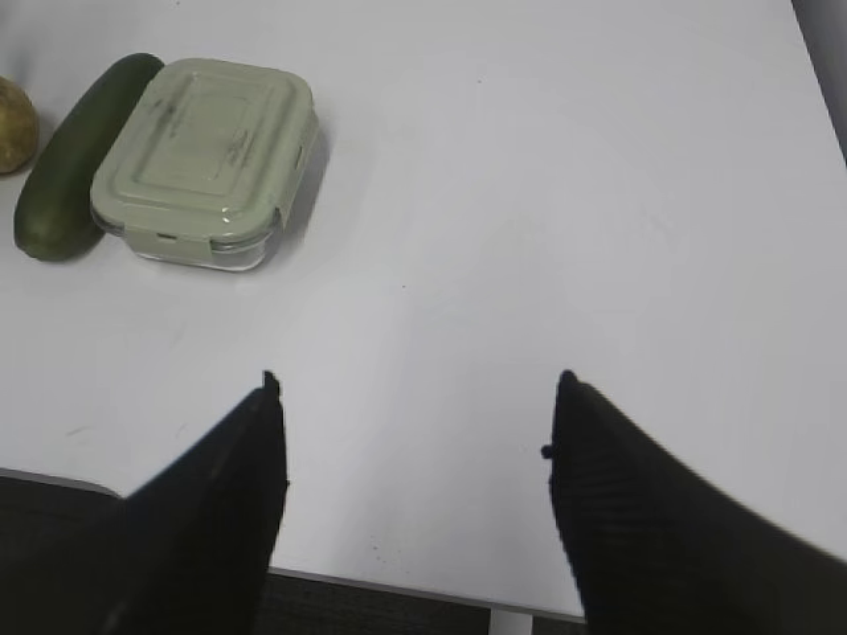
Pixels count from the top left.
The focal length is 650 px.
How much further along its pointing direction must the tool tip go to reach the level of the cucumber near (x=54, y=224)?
Approx. 261 mm.
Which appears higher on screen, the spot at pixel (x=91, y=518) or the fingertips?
In the picture, the fingertips appear higher than the spot at pixel (x=91, y=518).
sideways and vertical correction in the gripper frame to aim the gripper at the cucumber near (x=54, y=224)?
Shift 202 mm left and 45 mm down.
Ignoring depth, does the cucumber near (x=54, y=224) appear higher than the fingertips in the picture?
Yes.
